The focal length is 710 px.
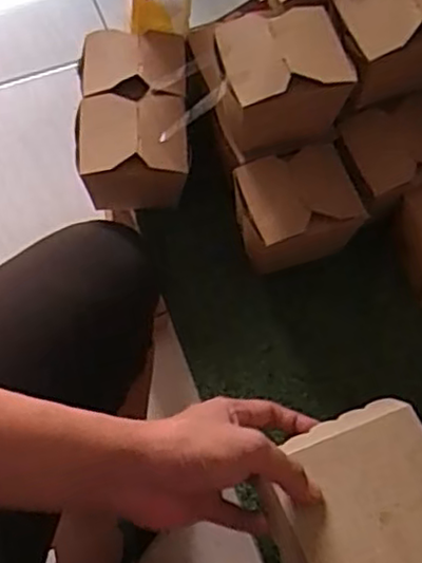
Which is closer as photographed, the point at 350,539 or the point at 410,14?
the point at 350,539

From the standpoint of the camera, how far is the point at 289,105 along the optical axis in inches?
22.92

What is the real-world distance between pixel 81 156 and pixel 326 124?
219 mm

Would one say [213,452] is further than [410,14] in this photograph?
No

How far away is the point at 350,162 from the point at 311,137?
0.146 feet

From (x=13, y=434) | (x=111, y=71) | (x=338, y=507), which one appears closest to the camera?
(x=13, y=434)

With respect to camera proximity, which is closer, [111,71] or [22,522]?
[22,522]

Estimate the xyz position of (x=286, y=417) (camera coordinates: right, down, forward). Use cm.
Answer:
(5.8, 10.6, 55.6)

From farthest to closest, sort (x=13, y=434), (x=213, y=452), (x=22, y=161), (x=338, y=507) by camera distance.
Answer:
(x=22, y=161) → (x=338, y=507) → (x=213, y=452) → (x=13, y=434)

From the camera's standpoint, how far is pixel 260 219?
2.023 feet

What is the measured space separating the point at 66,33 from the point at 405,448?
1.110 m

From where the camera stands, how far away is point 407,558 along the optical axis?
492 millimetres

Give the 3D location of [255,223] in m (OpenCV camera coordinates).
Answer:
(0.038, -0.050, 0.616)

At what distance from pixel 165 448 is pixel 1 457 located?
102mm

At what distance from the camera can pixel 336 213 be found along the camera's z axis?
0.628 meters

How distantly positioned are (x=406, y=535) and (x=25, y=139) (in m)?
1.003

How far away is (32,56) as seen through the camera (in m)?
1.341

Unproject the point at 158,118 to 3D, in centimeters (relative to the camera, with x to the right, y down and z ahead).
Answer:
(-4.8, -14.8, 64.6)

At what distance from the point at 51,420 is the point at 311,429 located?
0.706 feet

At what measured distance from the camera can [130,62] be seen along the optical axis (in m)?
0.679

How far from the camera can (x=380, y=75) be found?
2.019 feet

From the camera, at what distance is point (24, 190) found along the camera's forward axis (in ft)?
4.013

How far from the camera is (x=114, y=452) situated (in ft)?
1.428
